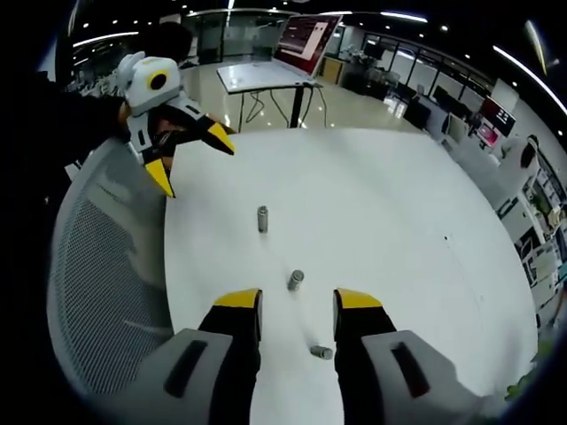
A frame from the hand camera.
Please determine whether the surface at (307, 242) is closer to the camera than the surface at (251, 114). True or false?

true

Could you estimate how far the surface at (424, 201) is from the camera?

around 42.8 cm

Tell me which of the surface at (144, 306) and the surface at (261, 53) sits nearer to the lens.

the surface at (144, 306)

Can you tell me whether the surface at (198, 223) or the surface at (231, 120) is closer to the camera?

the surface at (198, 223)

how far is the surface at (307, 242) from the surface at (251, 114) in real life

around 227.7 cm

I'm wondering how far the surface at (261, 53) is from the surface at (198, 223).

around 529.7 cm

